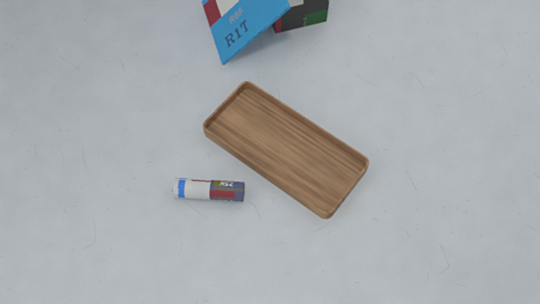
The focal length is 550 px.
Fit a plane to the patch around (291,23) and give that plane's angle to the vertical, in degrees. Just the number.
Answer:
0
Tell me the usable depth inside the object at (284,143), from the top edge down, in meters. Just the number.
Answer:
0.01
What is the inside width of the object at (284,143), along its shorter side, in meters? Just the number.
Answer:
0.07
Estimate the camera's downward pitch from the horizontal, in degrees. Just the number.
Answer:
62
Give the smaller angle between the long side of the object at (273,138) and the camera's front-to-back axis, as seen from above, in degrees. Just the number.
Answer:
52
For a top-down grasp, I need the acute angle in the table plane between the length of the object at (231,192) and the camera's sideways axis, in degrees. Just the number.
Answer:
4
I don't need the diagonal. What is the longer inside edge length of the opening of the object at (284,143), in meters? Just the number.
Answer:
0.15
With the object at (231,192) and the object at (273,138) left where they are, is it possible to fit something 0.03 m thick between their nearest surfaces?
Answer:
No
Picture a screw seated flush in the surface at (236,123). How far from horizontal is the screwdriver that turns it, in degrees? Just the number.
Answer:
90
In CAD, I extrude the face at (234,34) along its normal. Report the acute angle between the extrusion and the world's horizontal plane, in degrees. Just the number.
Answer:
48
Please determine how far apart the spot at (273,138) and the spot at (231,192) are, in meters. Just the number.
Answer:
0.08
